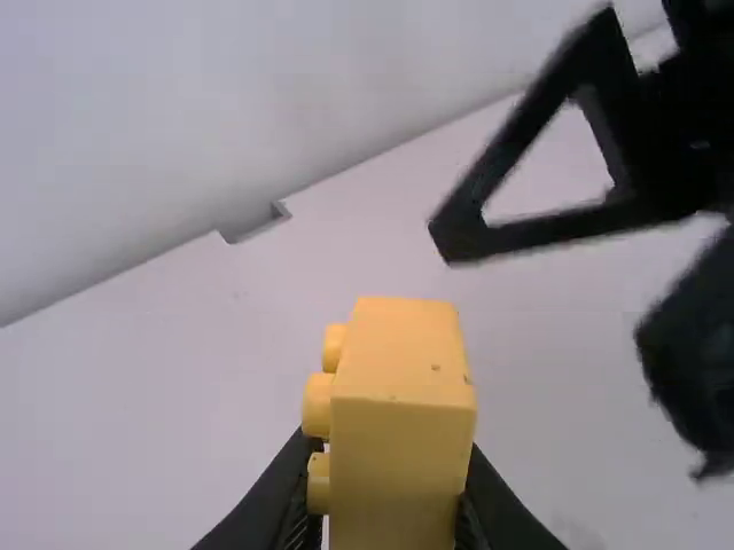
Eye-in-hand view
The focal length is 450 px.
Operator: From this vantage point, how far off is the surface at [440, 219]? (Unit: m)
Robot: 0.127
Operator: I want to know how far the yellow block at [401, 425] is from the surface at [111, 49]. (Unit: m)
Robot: 0.366
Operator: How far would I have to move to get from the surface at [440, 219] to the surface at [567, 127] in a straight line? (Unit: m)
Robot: 0.474
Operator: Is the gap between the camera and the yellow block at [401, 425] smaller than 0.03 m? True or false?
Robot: False.
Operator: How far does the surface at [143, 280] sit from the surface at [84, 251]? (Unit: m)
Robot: 0.057
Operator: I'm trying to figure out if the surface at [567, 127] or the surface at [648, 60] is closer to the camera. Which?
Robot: surface at [567, 127]
